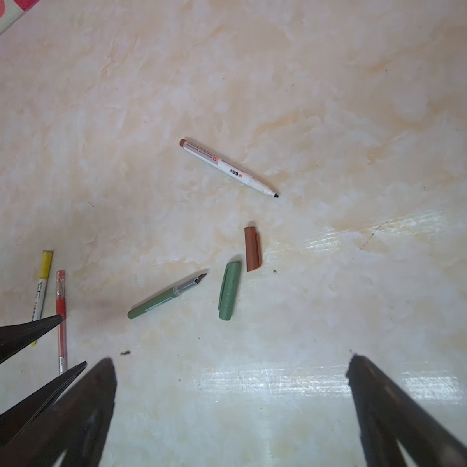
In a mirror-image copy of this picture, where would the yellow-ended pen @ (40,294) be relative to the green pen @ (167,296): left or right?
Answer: right
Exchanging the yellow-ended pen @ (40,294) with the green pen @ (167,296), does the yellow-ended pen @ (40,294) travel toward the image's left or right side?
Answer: right
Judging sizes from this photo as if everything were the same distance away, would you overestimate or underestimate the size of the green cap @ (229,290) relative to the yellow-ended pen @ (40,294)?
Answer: overestimate
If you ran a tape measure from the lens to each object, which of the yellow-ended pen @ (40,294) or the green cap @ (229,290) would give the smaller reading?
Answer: the green cap
